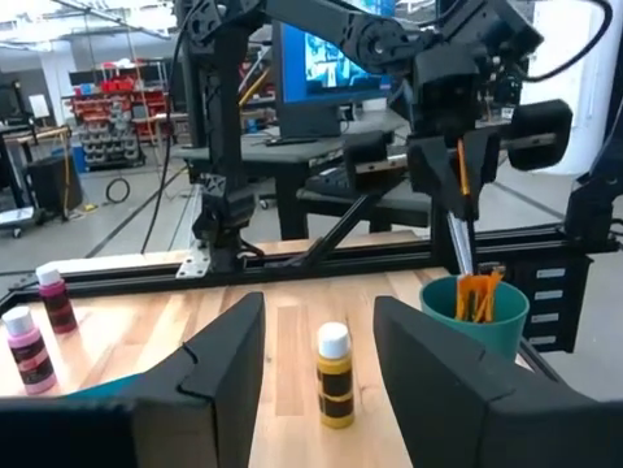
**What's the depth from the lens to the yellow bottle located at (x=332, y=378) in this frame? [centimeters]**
37.6

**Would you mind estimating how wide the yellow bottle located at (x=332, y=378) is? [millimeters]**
30

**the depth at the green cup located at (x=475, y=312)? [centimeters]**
33.8

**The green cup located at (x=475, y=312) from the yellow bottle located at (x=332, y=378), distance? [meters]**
0.134

